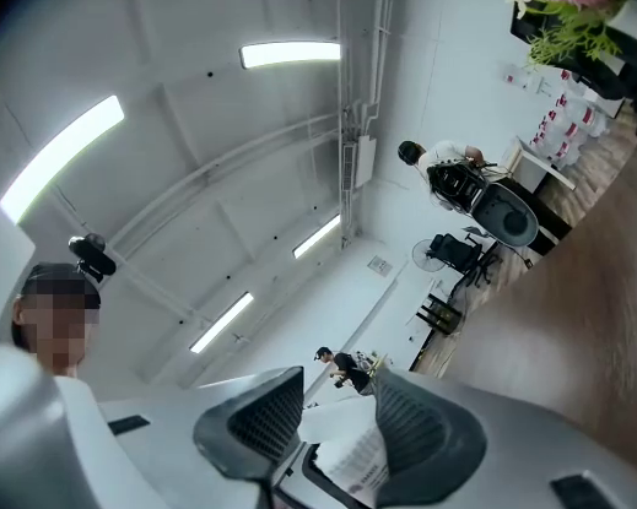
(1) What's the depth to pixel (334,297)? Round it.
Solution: around 391 cm
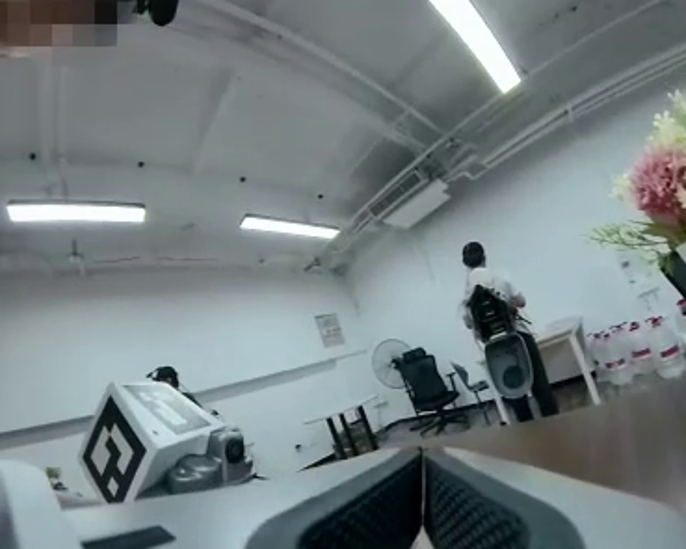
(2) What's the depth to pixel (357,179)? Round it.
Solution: around 365 cm
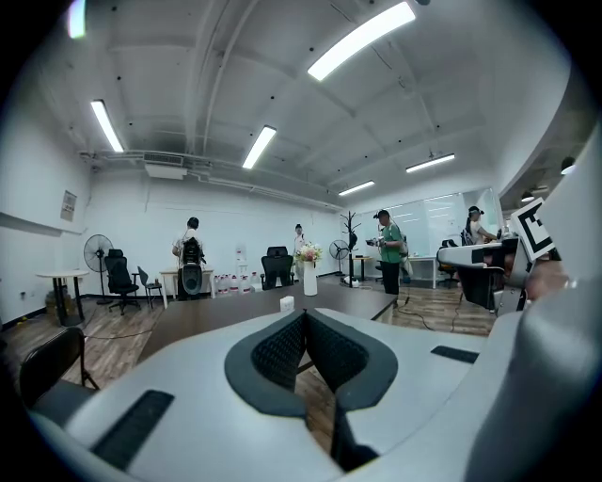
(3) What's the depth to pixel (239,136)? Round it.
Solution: around 253 cm
